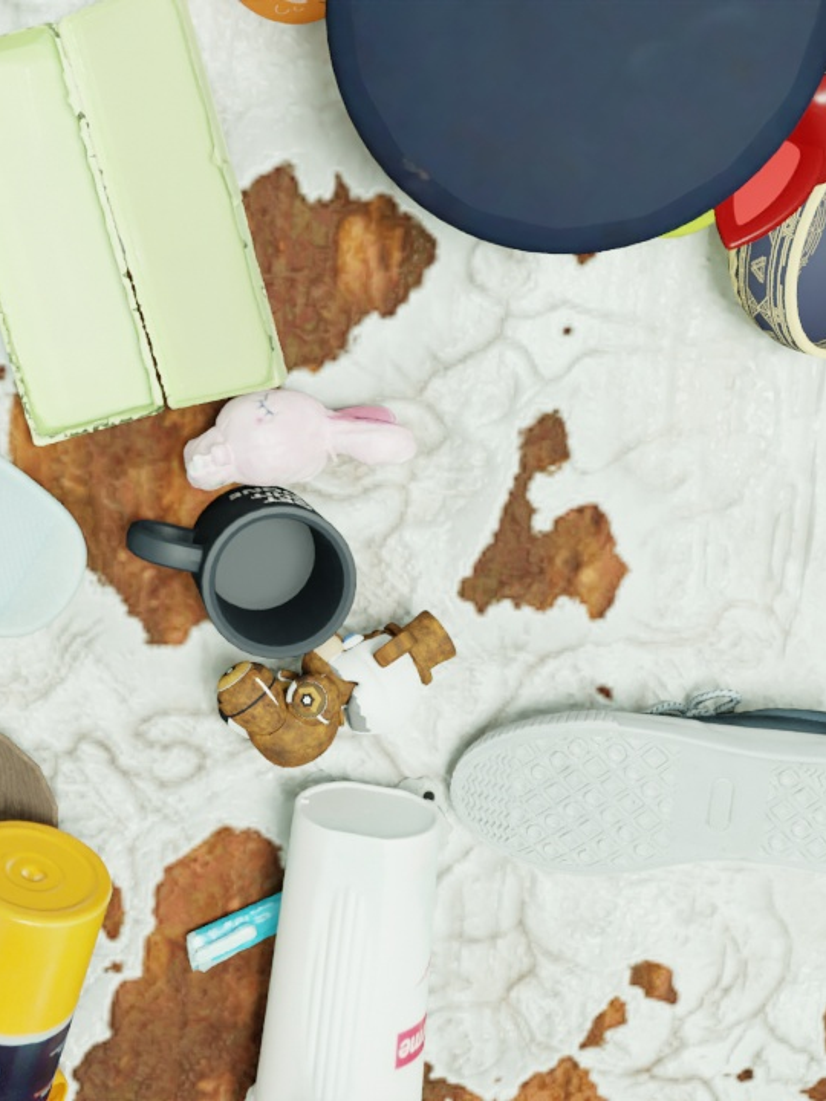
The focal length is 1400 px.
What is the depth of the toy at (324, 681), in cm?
68.7
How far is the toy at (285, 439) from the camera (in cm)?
67.0
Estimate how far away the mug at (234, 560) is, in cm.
66.9
